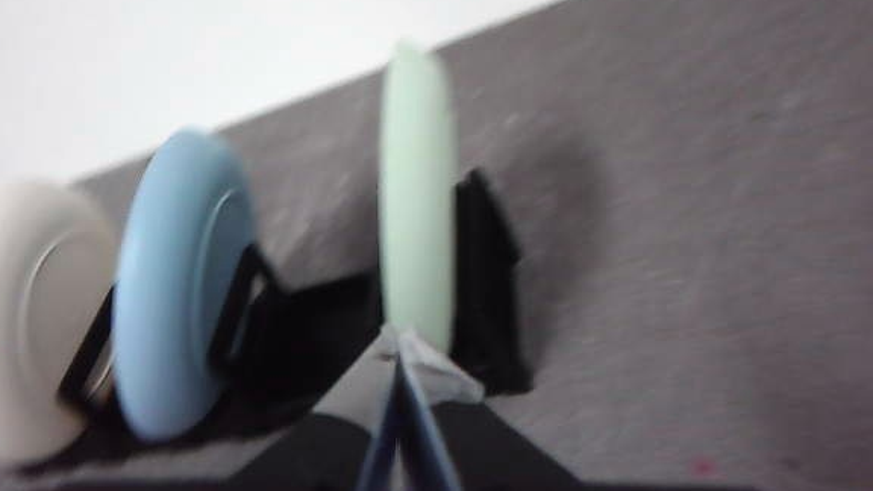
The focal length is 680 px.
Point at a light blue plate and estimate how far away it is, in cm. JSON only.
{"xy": [191, 215], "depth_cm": 37.7}
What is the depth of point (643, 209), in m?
0.452
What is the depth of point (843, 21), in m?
0.497
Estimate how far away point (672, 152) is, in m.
0.478
